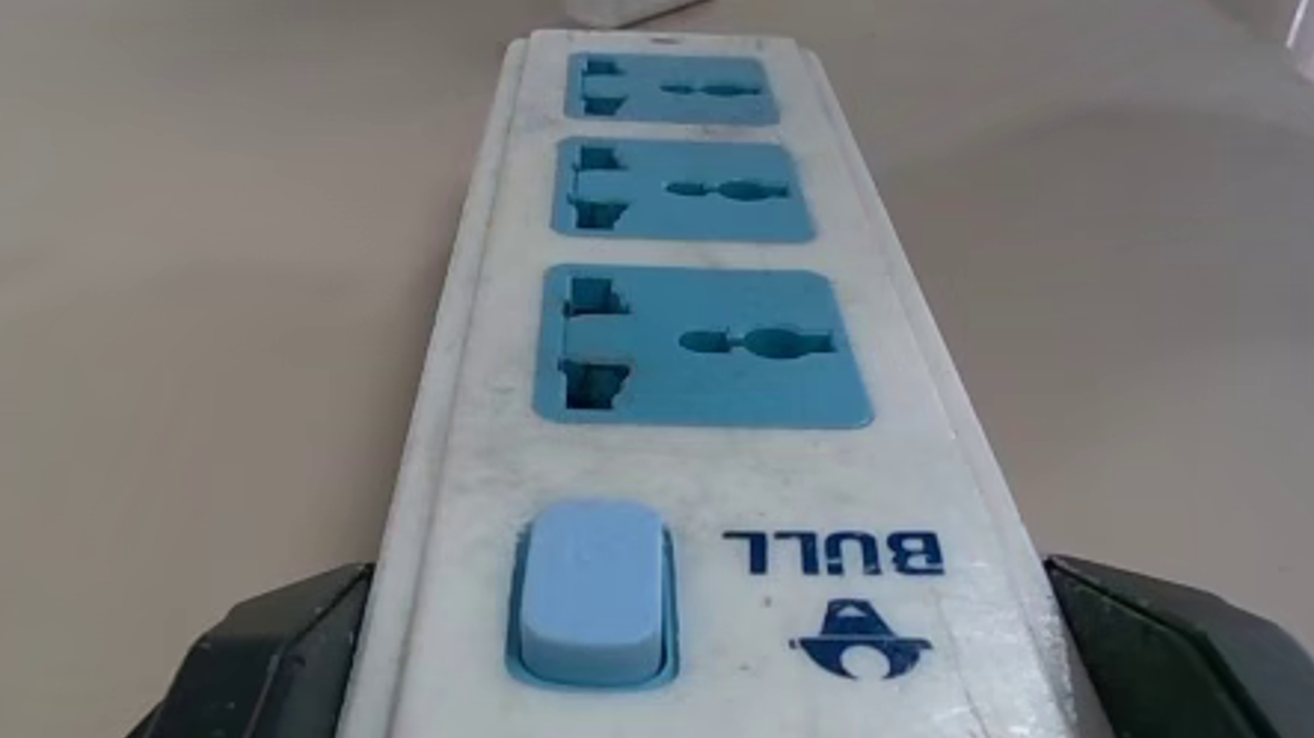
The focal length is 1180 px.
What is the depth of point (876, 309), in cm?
13.1
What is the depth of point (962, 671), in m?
0.086
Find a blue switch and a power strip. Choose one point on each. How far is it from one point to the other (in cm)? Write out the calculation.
Blue switch: pixel (594, 588), depth: about 8.8 cm
Power strip: pixel (719, 718), depth: about 8.3 cm
Difference across the image: about 1.3 cm
Depth difference = 8.8 - 8.3 = 0.5 cm
Straight-line distance = sqrt(difference across the image^2 + depth difference^2) = sqrt(1.3^2 + 0.5^2) = 1.4 cm
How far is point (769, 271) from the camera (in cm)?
13.6
